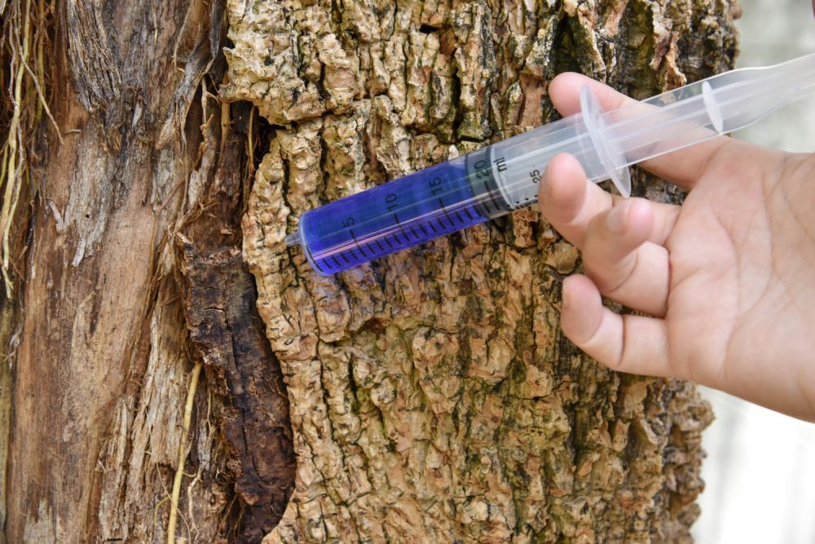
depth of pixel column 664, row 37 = 26.9 centimeters.
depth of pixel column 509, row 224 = 27.4 centimeters.
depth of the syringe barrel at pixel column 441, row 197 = 25.8 centimeters.
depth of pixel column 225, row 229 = 27.9 centimeters.
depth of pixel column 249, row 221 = 27.2 centimeters.
